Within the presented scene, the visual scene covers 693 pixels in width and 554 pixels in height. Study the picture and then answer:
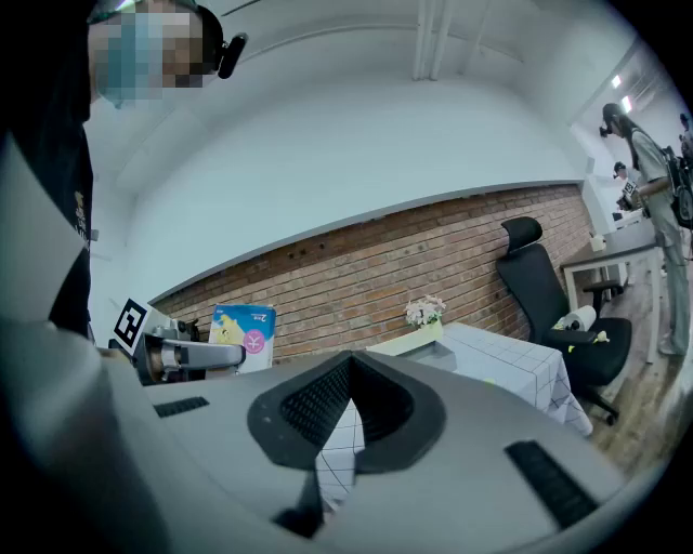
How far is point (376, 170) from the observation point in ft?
2.68

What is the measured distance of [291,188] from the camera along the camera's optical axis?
845mm

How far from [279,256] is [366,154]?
813 millimetres

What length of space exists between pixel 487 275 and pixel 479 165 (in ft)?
2.33

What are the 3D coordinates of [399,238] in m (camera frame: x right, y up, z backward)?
(0.289, 0.205, -0.902)

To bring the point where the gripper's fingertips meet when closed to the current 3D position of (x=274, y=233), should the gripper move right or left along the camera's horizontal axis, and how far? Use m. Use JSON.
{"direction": "left", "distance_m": 0.393}

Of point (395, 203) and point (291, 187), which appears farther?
point (291, 187)

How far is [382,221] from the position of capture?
925 mm

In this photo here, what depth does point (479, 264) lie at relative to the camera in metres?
0.83

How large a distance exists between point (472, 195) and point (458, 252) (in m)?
0.45

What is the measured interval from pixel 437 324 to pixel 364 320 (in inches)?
14.69

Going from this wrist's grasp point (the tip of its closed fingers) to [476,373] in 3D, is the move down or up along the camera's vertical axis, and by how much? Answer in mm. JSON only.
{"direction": "down", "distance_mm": 212}

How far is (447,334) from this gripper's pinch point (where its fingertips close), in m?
0.76

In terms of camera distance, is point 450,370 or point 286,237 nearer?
point 450,370

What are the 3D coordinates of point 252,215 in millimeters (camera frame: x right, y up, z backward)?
(-561, 344, -852)

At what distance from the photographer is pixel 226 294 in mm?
980

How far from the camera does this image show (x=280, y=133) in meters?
0.91

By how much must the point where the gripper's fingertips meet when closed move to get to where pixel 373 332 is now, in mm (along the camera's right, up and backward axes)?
(139, -262, -742)

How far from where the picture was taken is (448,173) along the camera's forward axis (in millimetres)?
777

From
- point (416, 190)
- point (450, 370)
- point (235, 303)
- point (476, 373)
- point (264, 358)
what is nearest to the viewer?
point (264, 358)

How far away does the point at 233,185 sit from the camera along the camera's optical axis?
89.1 cm

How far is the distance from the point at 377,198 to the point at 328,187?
0.27 meters

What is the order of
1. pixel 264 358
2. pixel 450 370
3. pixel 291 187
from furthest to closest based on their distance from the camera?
pixel 291 187 > pixel 450 370 > pixel 264 358

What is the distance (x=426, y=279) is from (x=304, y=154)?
1.05m

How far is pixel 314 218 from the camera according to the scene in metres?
0.81

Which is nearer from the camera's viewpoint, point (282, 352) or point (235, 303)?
point (282, 352)

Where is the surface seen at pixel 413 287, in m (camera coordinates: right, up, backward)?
(0.353, -0.071, -0.858)
